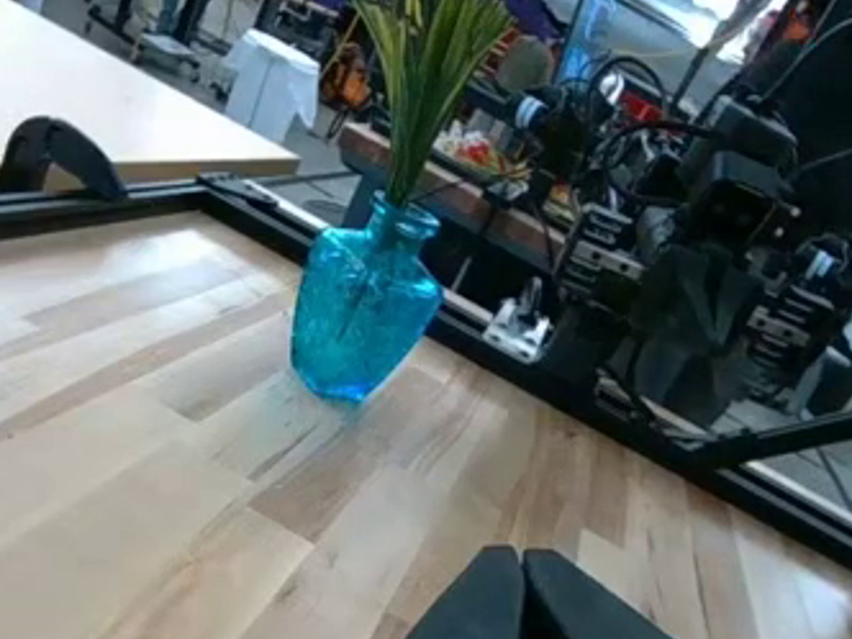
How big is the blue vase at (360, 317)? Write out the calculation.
True size ≈ 12.5 cm
Edge pixels: (330, 396), (402, 210)
Size in pixels = √((402 - 330)² + (396 - 210)²) = 199 px
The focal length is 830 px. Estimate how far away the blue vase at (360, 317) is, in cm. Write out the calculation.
Depth = focal length · true size / size in pixels = 830 · 12.5 / 199 = 52.1 cm
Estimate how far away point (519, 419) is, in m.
0.666
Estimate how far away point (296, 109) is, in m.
4.413
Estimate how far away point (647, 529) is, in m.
0.597
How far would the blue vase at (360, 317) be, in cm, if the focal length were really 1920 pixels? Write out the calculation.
Depth = focal length · true size / size in pixels = 1920 · 12.5 / 199 = 120.6 cm
